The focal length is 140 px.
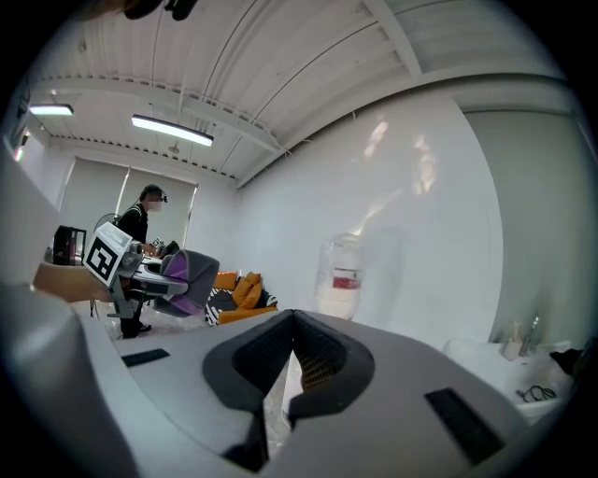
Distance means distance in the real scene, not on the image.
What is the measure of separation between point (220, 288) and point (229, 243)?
1.191m

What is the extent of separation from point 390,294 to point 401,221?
1.556 ft

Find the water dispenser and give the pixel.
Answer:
(342,280)

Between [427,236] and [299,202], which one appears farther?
[299,202]

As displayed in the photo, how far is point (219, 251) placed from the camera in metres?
2.991

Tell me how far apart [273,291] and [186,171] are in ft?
10.259

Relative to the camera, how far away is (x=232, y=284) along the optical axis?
7.886 feet

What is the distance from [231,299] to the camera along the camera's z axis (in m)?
1.916

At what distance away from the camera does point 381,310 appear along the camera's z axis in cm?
78.2

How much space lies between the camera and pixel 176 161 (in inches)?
89.07

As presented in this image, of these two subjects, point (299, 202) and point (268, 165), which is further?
point (268, 165)

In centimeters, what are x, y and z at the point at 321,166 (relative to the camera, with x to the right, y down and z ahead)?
(26.4, -79.5, 142.4)

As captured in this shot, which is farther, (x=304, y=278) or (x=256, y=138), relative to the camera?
(x=256, y=138)

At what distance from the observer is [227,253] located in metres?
3.094

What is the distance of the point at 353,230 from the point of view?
1.051 metres

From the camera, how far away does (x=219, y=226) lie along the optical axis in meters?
3.039

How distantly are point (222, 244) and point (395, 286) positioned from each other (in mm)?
3295

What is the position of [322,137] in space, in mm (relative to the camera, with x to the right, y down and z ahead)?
(307, -1243, 1488)
